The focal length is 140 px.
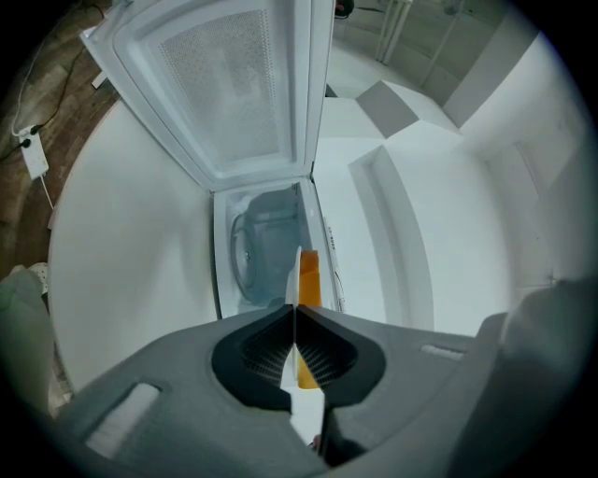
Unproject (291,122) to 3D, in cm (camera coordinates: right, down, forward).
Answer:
(-0.9, -17.6, 18.0)

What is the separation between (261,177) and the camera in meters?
0.286

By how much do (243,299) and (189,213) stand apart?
0.694 ft

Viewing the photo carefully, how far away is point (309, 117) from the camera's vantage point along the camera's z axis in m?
0.168

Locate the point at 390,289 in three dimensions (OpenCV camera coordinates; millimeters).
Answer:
(446, 253, 591)

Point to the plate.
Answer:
(291,274)

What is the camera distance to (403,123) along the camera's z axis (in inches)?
18.83

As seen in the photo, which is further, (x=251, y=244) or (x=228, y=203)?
(x=251, y=244)

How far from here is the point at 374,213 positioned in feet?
2.202

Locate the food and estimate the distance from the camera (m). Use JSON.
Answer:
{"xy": [309, 277], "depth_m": 0.131}

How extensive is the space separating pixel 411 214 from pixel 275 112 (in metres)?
0.649

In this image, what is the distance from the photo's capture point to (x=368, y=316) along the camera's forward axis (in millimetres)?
563

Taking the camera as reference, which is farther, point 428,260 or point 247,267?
point 428,260

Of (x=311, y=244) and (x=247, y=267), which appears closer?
(x=311, y=244)

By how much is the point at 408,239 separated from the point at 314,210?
0.557m

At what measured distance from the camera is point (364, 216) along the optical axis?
667 mm

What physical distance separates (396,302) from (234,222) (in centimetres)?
77.6

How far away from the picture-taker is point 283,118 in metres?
0.172

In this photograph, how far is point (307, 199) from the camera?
30.1 cm
